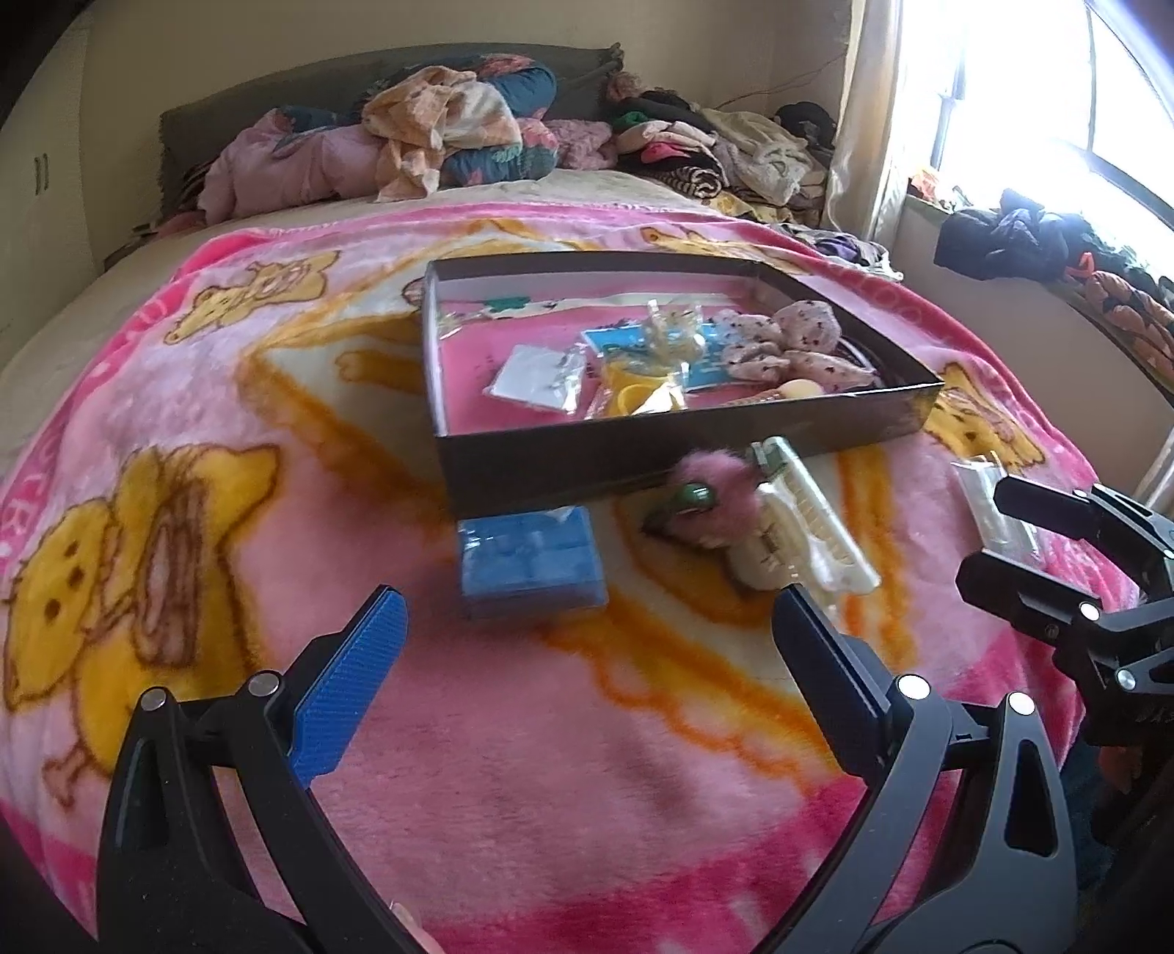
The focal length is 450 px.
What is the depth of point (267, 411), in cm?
20.6
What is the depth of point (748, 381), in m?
0.251
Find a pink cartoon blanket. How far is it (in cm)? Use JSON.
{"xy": [625, 780], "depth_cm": 10.6}
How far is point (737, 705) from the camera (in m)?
0.125
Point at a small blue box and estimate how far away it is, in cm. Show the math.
Location: (523, 564)
Opposite edges: (462, 572), (598, 555)
Size in the image = sqrt((598 - 462)**2 + (572 - 555)**2) = 137 px
True size ~ 4.0 cm
Depth = focal length * true size / size in the image = 450 * 4.0 / 137 = 13.1 cm
